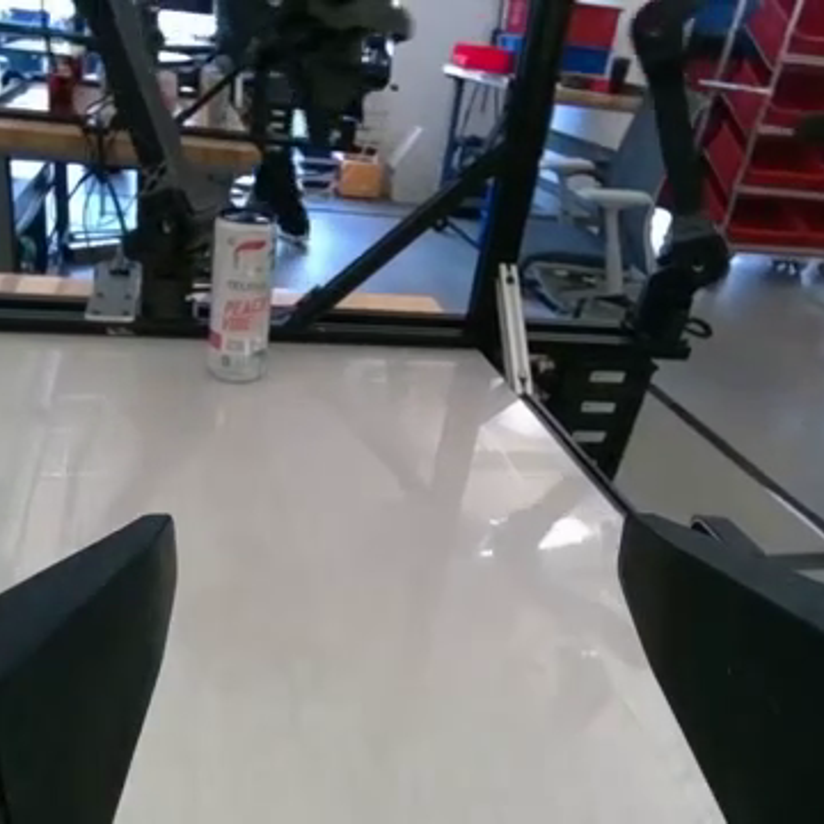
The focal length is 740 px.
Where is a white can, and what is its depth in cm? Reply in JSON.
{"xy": [241, 305], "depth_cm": 71.3}
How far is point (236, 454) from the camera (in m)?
0.628
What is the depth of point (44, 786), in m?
0.069
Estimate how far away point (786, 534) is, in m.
2.189
